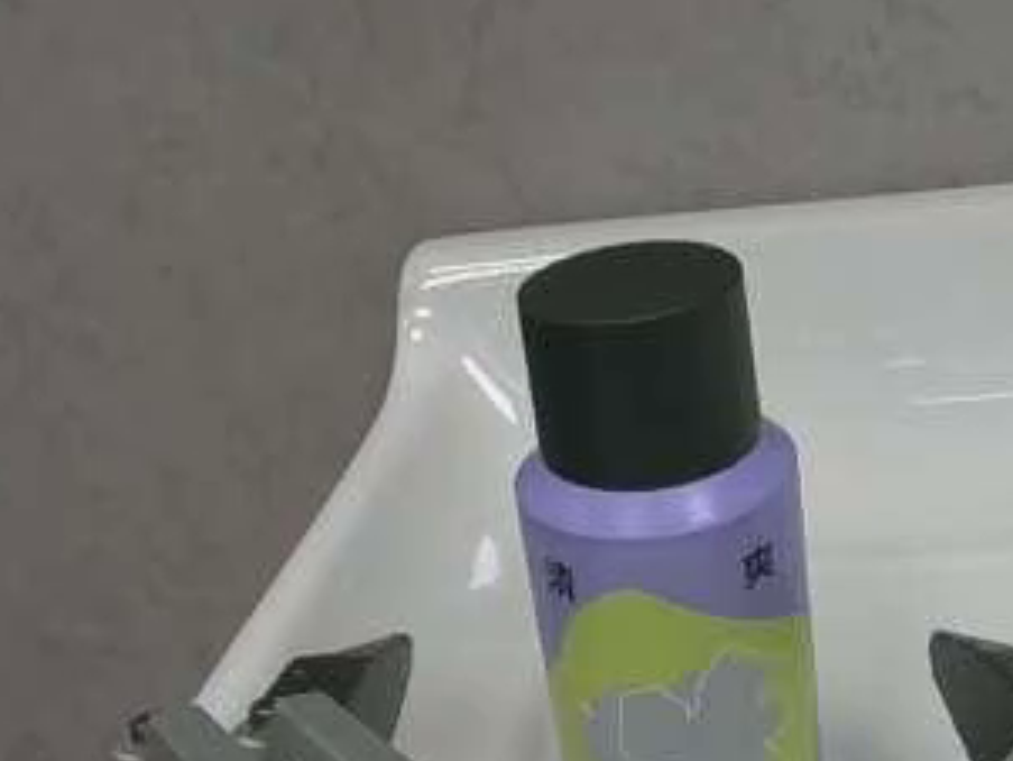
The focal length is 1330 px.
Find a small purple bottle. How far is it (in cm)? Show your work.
Location: (657, 483)
Edges: (522, 527), (800, 504)
Size in pixels = sqrt((800 - 522)^2 + (527 - 504)^2) = 279 px
True size: about 4.1 cm
Distance = focal length * true size / size in pixels = 1330 * 4.1 / 279 = 19.5 cm
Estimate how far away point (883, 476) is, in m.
0.35
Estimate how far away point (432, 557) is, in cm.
31.8
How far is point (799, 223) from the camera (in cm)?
37.5
